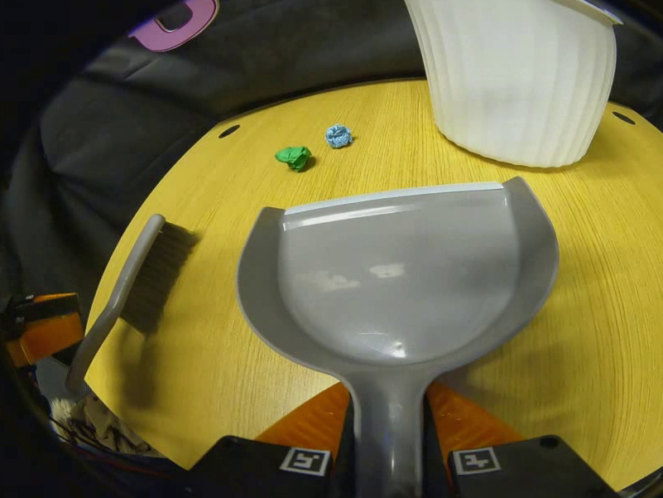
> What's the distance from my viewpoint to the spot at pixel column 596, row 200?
14.7 centimetres
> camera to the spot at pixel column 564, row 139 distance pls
14.5 centimetres
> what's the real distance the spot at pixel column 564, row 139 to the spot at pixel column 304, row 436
29.6 centimetres
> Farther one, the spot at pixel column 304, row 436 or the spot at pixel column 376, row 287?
the spot at pixel column 376, row 287
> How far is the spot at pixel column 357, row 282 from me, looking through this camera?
17.3 centimetres
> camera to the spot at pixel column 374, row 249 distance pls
18.2 centimetres
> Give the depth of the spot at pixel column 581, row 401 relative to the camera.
7.4 centimetres
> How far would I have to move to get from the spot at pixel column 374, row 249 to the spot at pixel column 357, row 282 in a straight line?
2.9 centimetres
